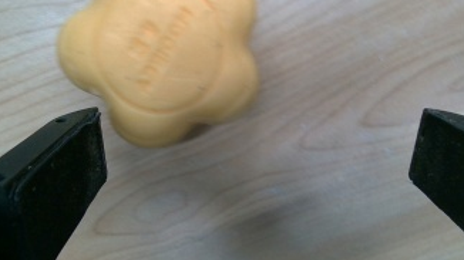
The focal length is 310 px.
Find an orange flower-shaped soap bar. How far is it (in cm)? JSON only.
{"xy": [160, 47], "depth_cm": 8.9}
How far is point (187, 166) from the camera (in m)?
0.13
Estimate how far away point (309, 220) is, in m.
0.14
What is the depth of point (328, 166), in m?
0.13
